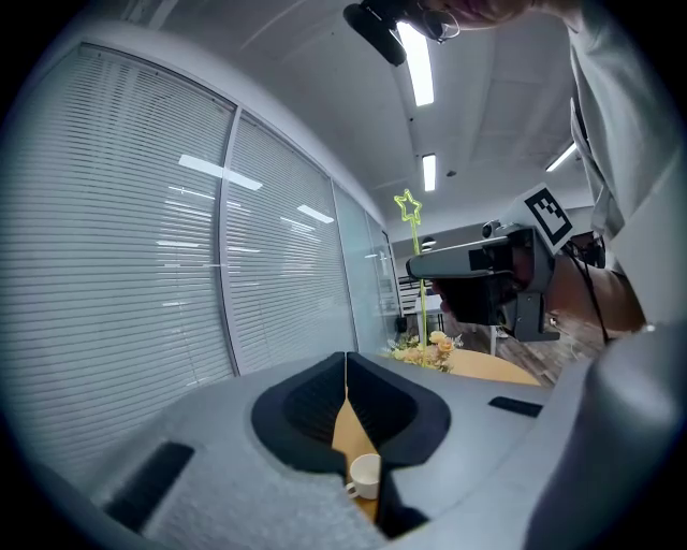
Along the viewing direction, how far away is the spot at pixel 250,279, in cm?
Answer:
67.3 centimetres
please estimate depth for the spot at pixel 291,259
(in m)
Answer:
0.927 metres
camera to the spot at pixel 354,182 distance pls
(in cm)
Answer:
223.0 centimetres
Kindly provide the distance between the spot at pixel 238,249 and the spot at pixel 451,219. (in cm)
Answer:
434.5 centimetres
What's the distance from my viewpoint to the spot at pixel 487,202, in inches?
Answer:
119.0 inches
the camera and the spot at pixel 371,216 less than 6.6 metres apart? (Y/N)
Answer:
Y
